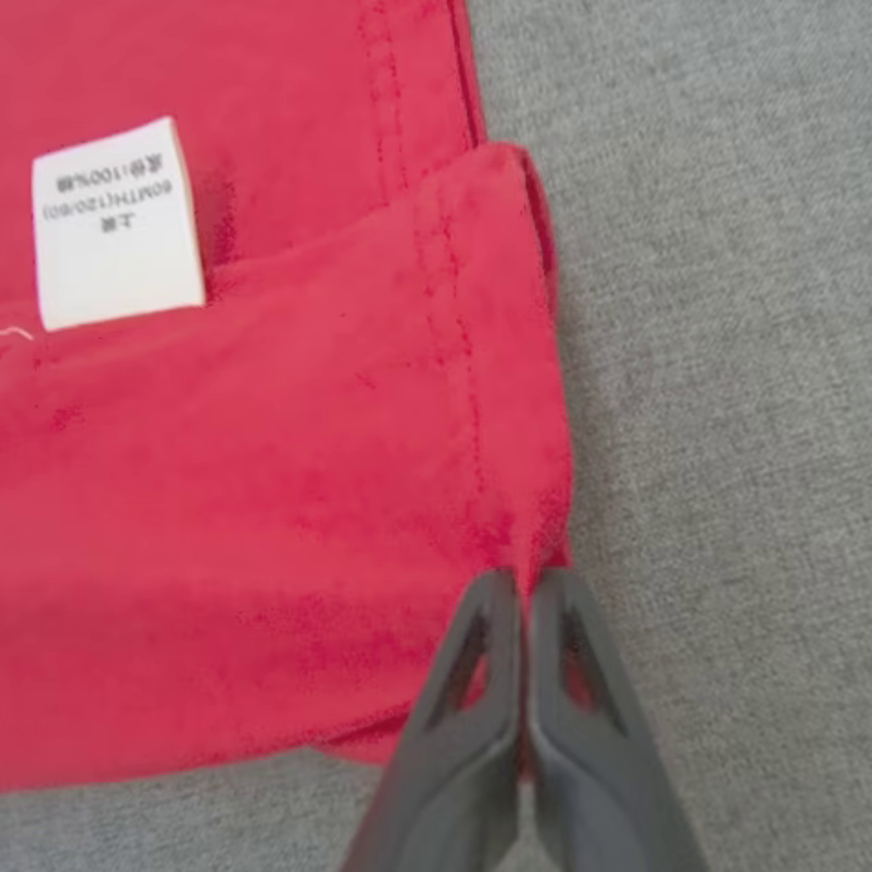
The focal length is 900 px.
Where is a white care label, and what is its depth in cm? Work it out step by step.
Position in the image: (107, 185)
Opposite edges: (95, 141), (126, 316)
Size in pixels = √((126 - 95)² + (316 - 141)²) = 178 px
Real size ≈ 2.9 cm
Distance = focal length × real size / size in pixels = 900 × 2.9 / 178 = 14.7 cm
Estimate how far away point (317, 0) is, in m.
0.168
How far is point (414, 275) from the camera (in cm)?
14.0
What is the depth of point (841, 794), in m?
0.125
